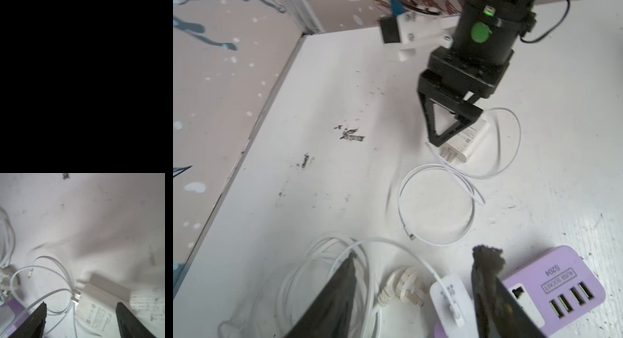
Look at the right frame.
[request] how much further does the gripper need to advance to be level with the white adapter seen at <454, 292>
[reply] About 4.3 centimetres.
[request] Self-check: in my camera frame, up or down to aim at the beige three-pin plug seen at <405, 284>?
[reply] Down.
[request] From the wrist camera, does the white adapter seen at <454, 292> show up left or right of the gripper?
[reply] Right.
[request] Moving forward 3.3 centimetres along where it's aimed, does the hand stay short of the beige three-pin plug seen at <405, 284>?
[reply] Yep.
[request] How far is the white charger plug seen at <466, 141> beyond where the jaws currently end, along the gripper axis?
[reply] About 20.8 centimetres.
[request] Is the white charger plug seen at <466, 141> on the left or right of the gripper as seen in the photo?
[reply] Right.
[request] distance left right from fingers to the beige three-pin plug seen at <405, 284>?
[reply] Left 0.5 centimetres.
